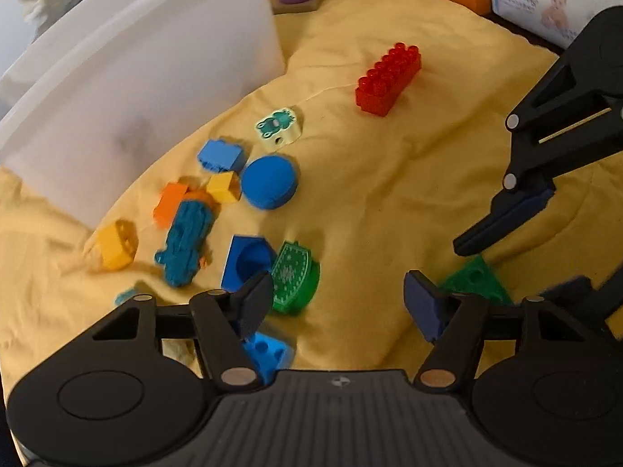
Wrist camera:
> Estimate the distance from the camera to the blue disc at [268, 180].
Maybe 21.8 cm.
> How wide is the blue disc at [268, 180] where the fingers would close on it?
My estimate is 3.7 cm.
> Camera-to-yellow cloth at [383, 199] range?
Somewhere near 20.6 cm.
